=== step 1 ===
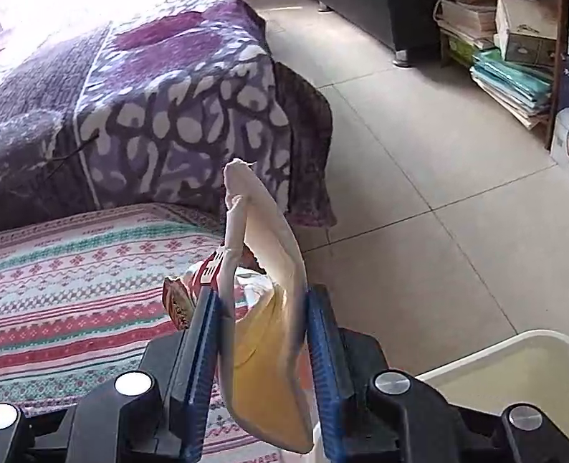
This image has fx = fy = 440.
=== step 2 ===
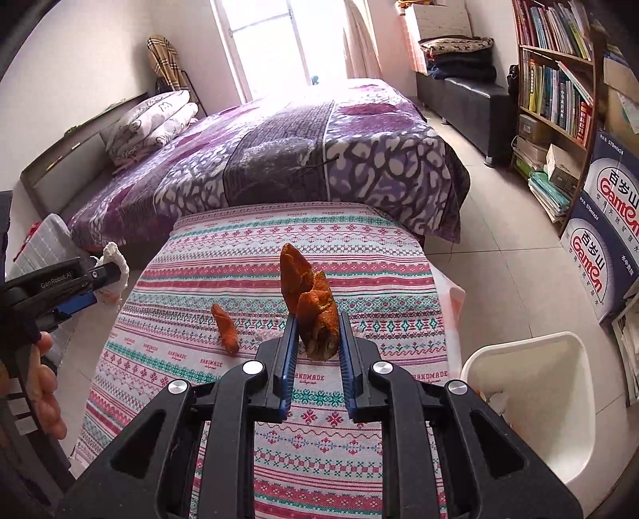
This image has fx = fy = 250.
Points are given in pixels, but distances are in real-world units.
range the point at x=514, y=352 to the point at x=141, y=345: 57 cm
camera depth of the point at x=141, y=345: 33 cm
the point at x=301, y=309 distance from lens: 10 cm
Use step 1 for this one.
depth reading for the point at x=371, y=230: 78 cm
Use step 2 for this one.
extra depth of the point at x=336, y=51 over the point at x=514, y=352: 151 cm
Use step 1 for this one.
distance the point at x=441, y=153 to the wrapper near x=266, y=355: 87 cm
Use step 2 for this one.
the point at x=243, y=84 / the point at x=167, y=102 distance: 106 cm
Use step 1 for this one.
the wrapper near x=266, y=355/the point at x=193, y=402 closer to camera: the point at x=193, y=402
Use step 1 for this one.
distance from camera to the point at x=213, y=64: 56 cm
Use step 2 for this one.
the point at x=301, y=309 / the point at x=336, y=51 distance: 262 cm
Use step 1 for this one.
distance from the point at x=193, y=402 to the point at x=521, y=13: 99 cm
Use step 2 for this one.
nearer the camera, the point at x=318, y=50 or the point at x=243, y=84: the point at x=318, y=50
